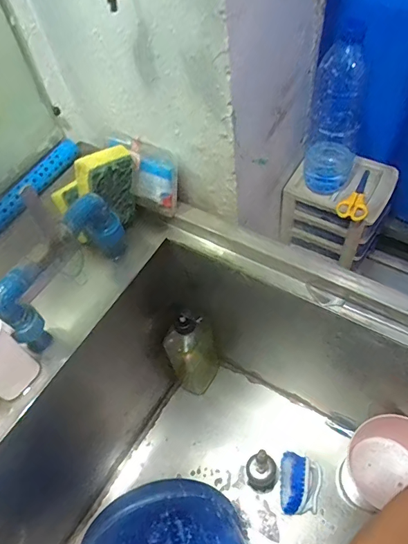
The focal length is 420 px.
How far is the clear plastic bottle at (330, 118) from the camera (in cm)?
64.9
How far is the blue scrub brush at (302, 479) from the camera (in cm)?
80.4
